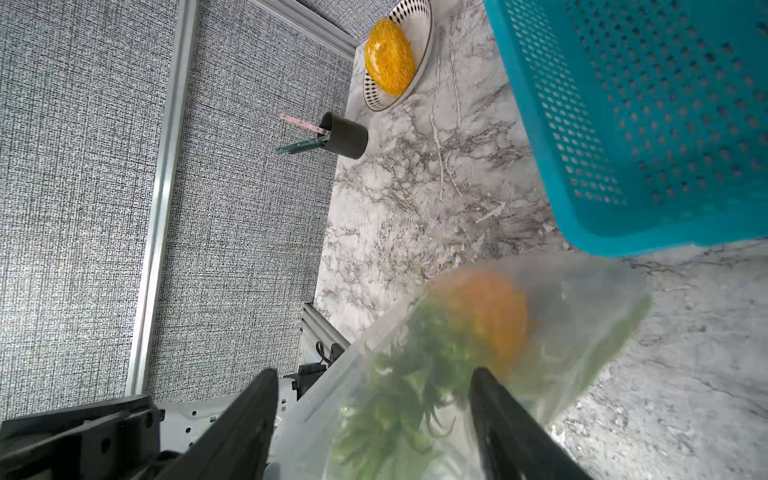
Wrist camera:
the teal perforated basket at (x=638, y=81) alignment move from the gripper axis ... 0.255 m right, then 0.095 m up
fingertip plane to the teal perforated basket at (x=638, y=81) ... 0.235 m
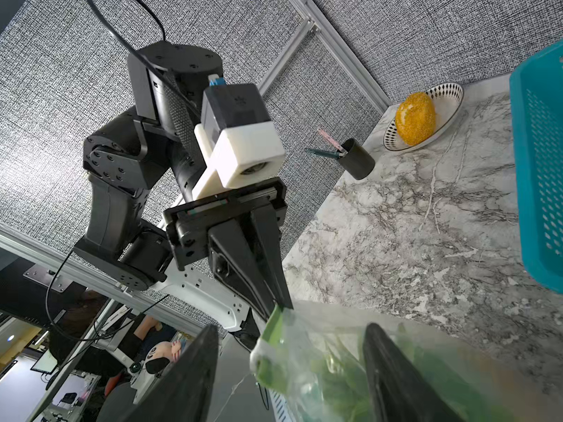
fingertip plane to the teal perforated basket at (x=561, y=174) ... 0.225 m
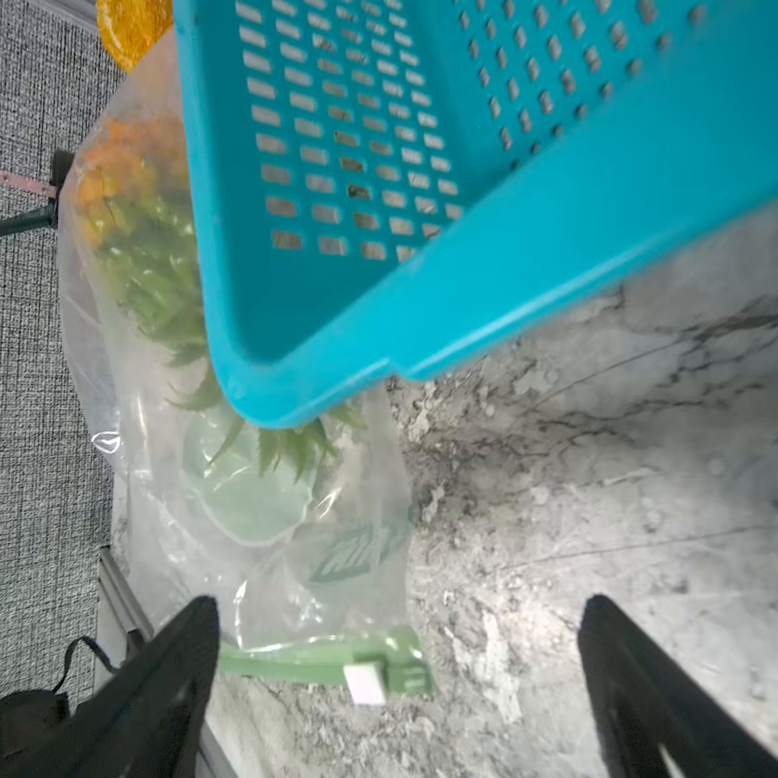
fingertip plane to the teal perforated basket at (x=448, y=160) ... 0.119 m
